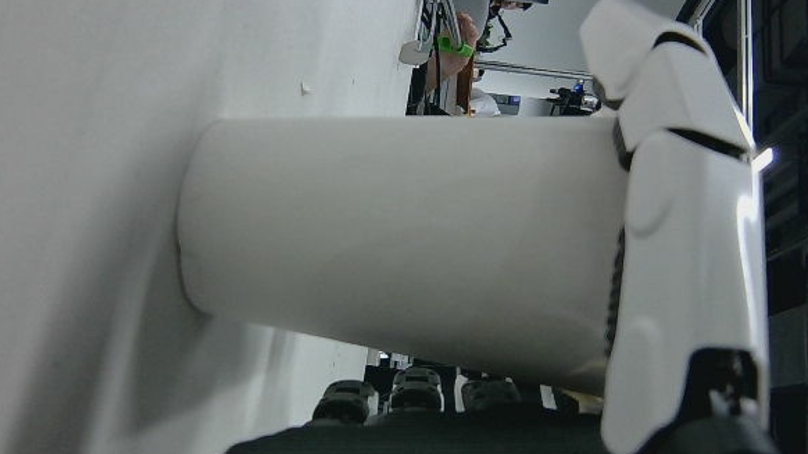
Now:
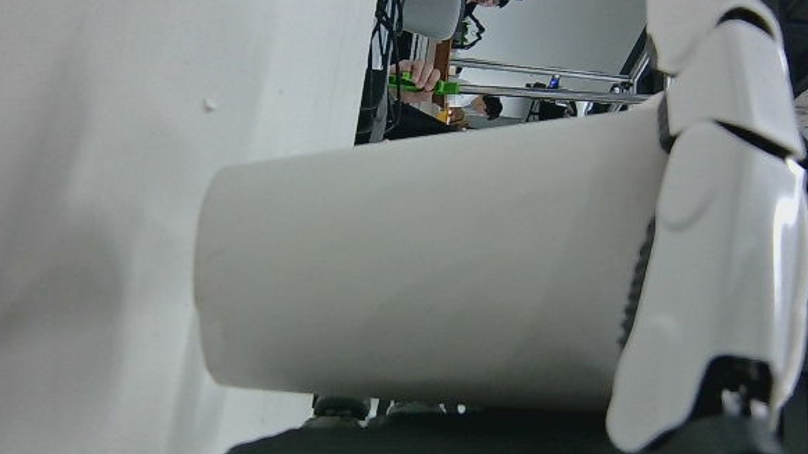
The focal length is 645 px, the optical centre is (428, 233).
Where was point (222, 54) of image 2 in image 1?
[314, 42]
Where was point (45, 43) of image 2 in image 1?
[200, 21]
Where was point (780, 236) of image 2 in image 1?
moved
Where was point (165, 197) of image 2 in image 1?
hidden
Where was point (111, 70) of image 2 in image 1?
[241, 49]
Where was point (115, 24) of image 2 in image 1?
[245, 7]
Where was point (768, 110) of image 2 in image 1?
moved
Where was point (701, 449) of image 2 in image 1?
on the gripper
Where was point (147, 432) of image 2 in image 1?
[247, 393]
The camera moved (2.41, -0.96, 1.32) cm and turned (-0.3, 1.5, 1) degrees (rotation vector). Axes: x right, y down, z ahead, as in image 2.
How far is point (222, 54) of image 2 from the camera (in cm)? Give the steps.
Match in image 1: (314, 42)
Lens distortion: small
With the camera's turn undone = (314, 42) rotated by (0.3, -1.5, -1) degrees = (293, 40)
Disparity in x = 293 - 222 = 71 px
Pixels from centre = 293 - 428 = -135 px
Depth = (focal length * move right - pixels from centre * move ahead) / disparity = (645 * 2.41 - (-135) * 1.32) / 71 = (1554.45 - (-178.2)) / 71 = 1732.65 / 71 = 24.4 cm
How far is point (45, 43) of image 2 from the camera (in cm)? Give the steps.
Match in image 1: (200, 21)
Lens distortion: small
With the camera's turn undone = (200, 21) rotated by (0.3, -1.5, -1) degrees = (177, 19)
Disparity in x = 177 - 45 = 132 px
Pixels from centre = 177 - 428 = -251 px
Depth = (focal length * move right - pixels from centre * move ahead) / disparity = (645 * 2.41 - (-251) * 1.32) / 132 = (1554.45 - (-331.32)) / 132 = 1885.77 / 132 = 14.3 cm
